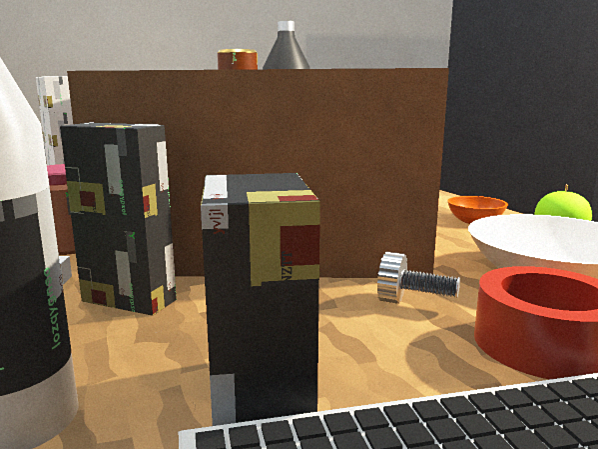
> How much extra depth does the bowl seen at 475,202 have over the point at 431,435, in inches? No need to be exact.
21
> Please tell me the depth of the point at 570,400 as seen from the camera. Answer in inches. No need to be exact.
13
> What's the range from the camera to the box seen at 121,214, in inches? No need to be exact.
18
